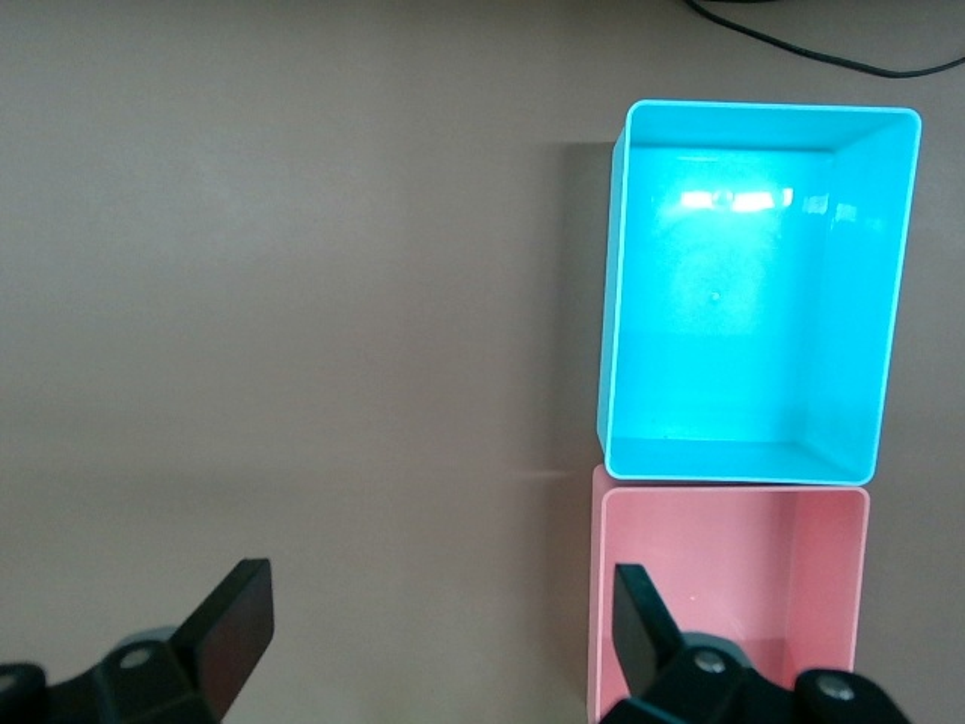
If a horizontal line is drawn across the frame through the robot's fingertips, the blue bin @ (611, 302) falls above it.
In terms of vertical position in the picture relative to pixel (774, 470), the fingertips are further down.
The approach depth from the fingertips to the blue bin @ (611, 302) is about 38.0 cm.
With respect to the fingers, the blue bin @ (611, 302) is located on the right.
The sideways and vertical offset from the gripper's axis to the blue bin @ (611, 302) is 12.9 cm right and 7.3 cm up.
